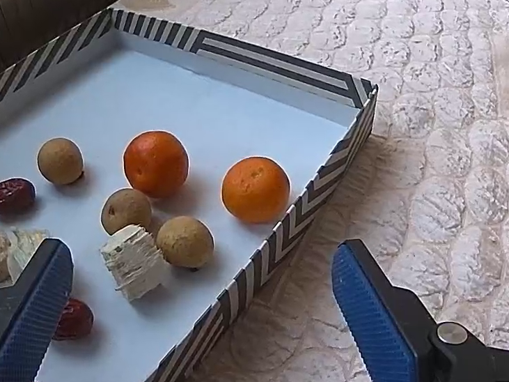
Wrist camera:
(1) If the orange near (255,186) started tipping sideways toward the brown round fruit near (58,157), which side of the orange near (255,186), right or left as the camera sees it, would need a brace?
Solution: Left.
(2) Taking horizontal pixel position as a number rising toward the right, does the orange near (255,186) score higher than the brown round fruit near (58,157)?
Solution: Yes.
